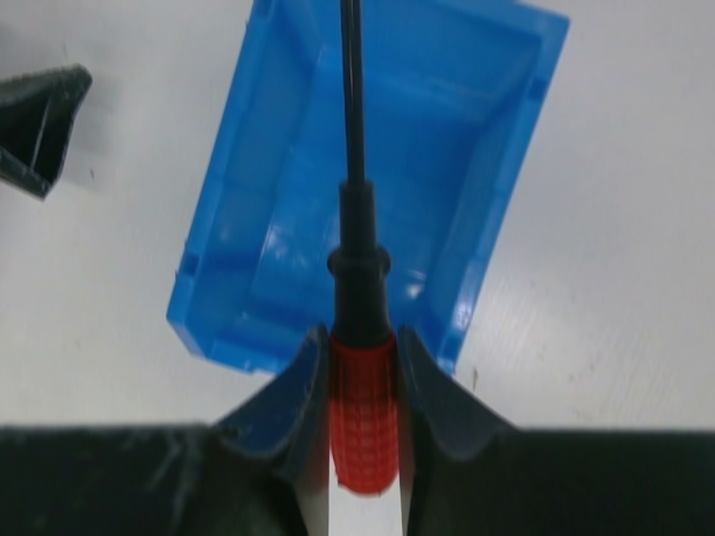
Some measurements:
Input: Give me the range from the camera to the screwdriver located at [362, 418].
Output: 128 mm.
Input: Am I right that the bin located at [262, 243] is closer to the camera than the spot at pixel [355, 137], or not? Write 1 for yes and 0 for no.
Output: 0
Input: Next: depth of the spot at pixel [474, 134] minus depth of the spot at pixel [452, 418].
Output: 276 mm.
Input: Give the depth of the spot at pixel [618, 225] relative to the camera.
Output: 353 mm.
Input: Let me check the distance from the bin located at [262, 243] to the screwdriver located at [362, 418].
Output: 254 mm.
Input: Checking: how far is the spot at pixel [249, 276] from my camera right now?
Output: 358 mm.
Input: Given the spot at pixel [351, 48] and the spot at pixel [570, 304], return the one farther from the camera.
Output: The spot at pixel [570, 304].
